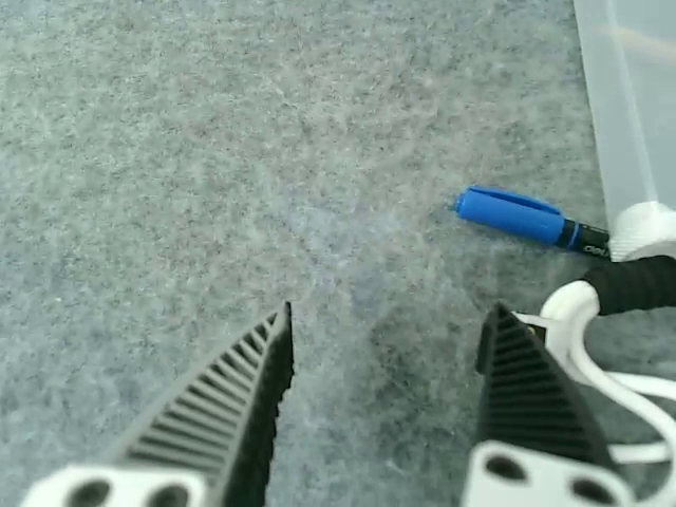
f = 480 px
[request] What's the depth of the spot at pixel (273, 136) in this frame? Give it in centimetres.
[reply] 21 centimetres
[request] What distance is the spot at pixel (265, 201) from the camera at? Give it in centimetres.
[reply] 20 centimetres
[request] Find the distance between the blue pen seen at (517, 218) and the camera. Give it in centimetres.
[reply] 18 centimetres
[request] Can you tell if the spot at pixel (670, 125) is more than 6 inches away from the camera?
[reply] yes
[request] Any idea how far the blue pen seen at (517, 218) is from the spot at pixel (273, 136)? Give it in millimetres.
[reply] 107 millimetres
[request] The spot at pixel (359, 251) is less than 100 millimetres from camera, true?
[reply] no
